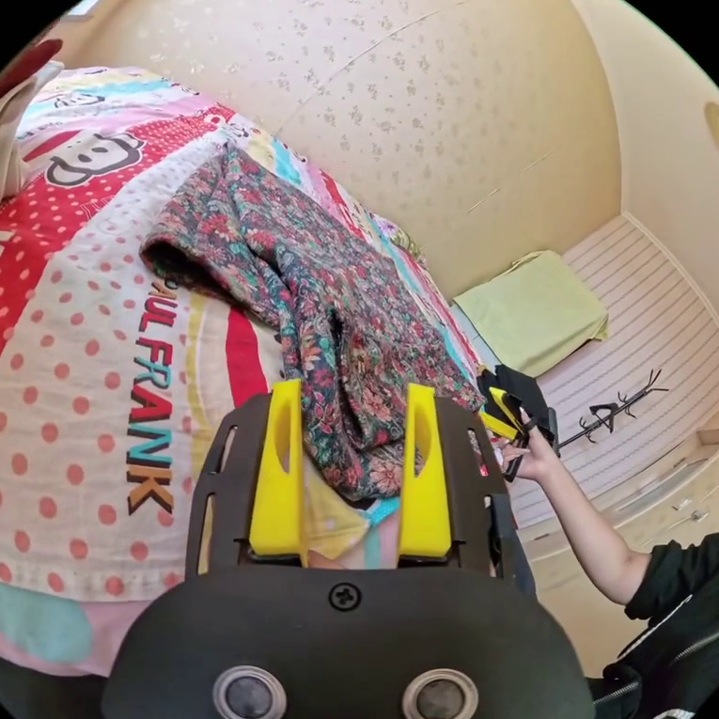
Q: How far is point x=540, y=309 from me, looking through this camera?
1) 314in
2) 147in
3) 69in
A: 3
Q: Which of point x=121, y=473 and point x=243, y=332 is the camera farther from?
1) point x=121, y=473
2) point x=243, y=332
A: 2
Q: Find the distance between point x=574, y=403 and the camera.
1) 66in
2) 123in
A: 1
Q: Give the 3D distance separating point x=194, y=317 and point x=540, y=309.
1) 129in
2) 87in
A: 2
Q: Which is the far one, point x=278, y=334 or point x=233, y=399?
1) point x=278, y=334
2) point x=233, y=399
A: 1
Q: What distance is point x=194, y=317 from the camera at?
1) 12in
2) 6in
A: 2
